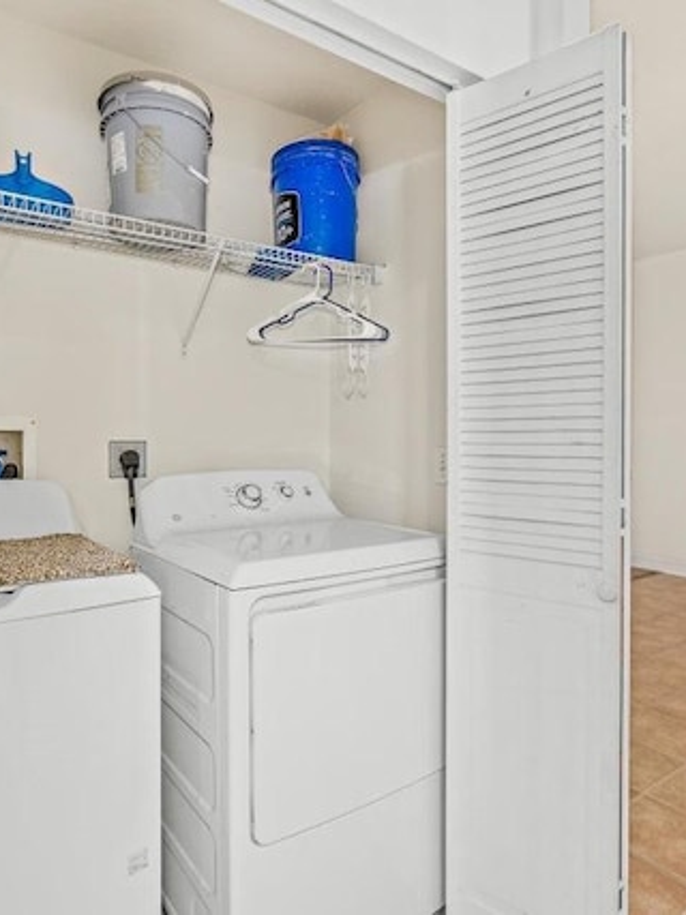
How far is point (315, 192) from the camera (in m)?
1.92
